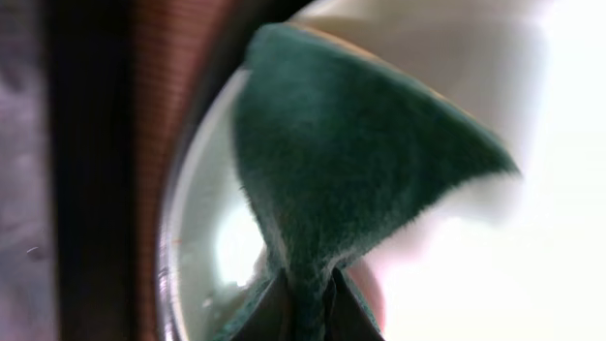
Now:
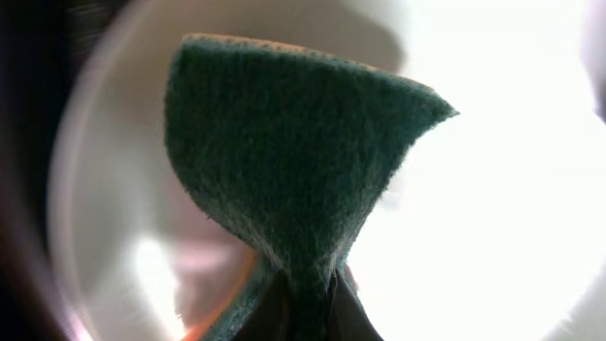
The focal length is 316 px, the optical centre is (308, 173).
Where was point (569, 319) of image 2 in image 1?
out of view
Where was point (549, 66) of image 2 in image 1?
out of view
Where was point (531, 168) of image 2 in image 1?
out of view
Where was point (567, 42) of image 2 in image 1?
out of view
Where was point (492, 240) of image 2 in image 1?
out of view
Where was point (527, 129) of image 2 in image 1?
out of view
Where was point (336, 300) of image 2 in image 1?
on the gripper
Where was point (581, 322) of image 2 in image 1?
out of view
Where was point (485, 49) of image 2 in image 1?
out of view
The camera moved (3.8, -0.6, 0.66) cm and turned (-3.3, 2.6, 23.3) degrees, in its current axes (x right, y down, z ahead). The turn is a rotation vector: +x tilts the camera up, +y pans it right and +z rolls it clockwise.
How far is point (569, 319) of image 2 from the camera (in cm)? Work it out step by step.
Match in image 1: out of view, so can't triangulate
Depth ≈ 12.5 cm
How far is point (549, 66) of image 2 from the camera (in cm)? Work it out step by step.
Match in image 1: out of view, so can't triangulate
Depth ≈ 10.1 cm
